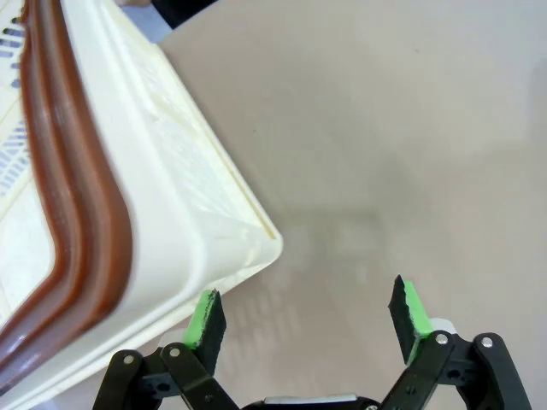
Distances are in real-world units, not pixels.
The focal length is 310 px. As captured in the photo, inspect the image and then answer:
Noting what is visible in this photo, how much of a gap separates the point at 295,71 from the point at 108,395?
270 mm

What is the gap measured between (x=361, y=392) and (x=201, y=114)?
0.279 m

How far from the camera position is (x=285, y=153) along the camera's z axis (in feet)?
0.823

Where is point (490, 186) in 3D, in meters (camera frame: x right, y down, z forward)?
(0.179, -0.028, 0.218)

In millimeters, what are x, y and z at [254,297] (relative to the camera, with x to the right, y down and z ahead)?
(-20, 63, 246)

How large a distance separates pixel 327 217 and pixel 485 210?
0.446 ft

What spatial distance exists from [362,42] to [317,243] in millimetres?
190

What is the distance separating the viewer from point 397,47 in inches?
9.50

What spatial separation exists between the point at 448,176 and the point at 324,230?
4.44 inches

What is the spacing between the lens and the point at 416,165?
231 mm

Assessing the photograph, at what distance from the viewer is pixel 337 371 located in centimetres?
22.9

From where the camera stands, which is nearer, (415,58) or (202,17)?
(415,58)

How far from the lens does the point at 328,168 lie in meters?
0.244

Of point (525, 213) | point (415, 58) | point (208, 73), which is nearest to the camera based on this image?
point (525, 213)

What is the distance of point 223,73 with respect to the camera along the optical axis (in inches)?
10.59

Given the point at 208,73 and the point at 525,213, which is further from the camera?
the point at 208,73

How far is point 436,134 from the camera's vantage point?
0.753ft

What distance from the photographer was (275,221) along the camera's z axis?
248 mm

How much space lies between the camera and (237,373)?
24.3cm

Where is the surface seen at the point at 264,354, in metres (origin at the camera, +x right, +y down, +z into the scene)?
(-0.012, 0.112, 0.240)

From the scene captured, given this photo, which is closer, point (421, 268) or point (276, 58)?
point (421, 268)

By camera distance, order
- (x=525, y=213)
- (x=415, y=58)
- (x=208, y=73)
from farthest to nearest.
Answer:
(x=208, y=73), (x=415, y=58), (x=525, y=213)
